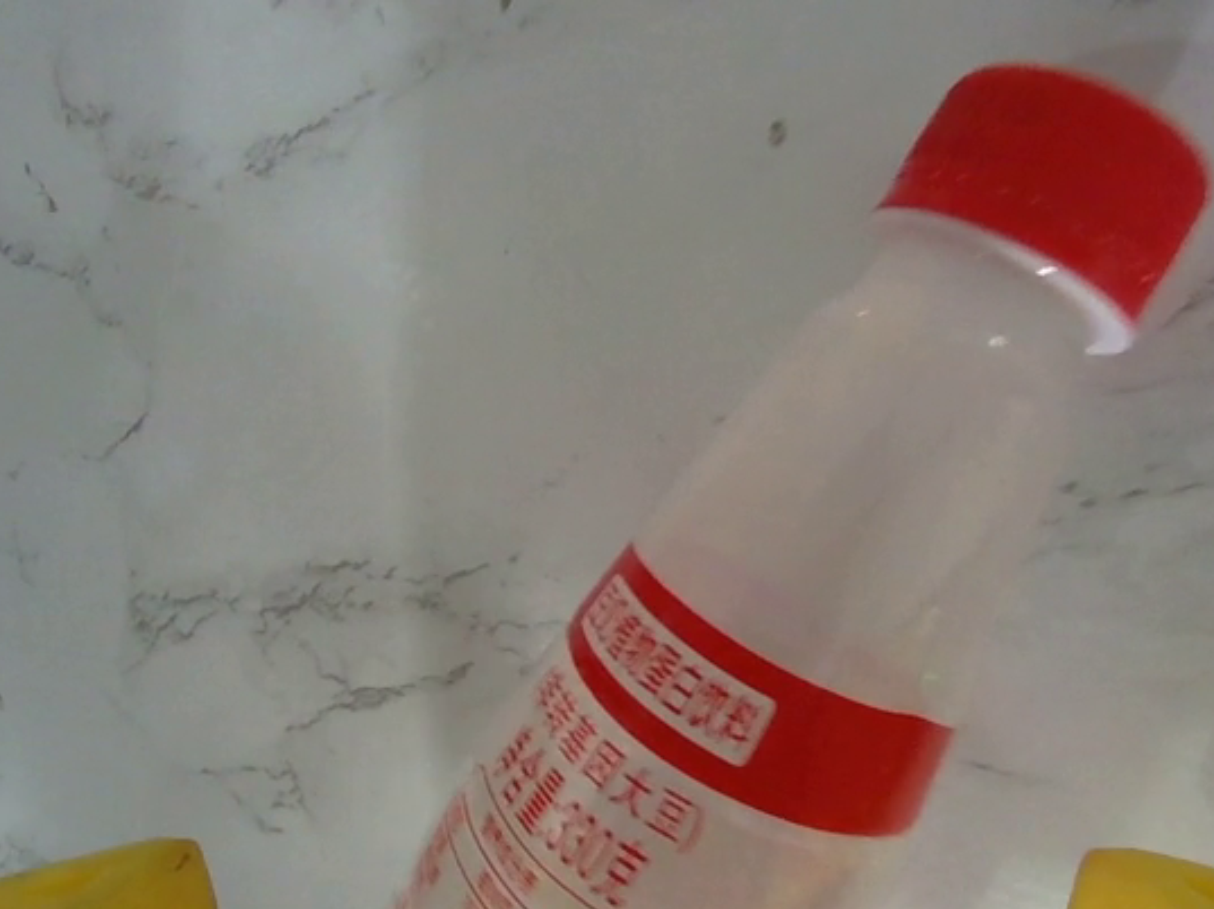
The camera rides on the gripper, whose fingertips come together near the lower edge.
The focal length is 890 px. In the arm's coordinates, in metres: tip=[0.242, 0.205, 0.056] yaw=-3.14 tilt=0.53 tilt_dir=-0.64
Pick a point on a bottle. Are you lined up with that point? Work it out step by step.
Bottle: at (649, 876)
Where the gripper would land: (642, 893)
Error right in the picture ≈ 0.003 m
Error up in the picture ≈ 0.005 m
Picture right, in the arm's axes = (cos(yaw), sin(yaw)) = (cos(-3.14), sin(-3.14)) = (-1.000, -0.002)
Picture up, in the arm's axes = (-sin(yaw), cos(yaw)) = (0.002, -1.000)
Move = error right × picture right + error up × picture up = 0.003 × (-1.000, -0.002) + 0.005 × (0.002, -1.000) = (-0.003, -0.005) m
Goal = tip + move = (0.242, 0.205) + (-0.003, -0.005) = (0.239, 0.200) m
Length of the move = √((-0.003)² + (-0.005)²) = 0.006 m
Lined up (within 0.02 m)? 0.006 < 0.02, so yes
